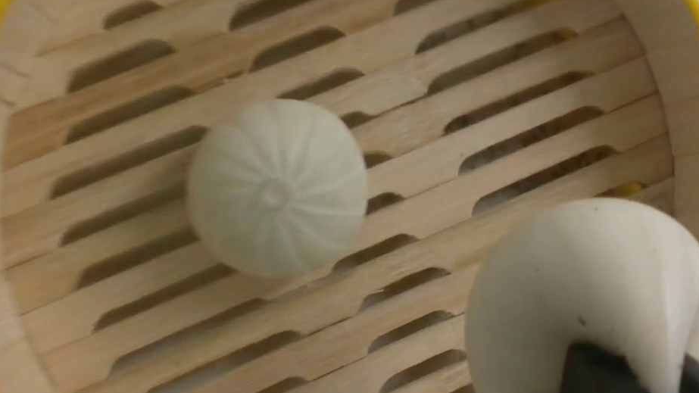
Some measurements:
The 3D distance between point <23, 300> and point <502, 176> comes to 15.0 cm.
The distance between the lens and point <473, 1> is 22.2 cm.
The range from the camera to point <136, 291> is 20.6 cm.
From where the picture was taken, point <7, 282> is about 19.9 cm away.
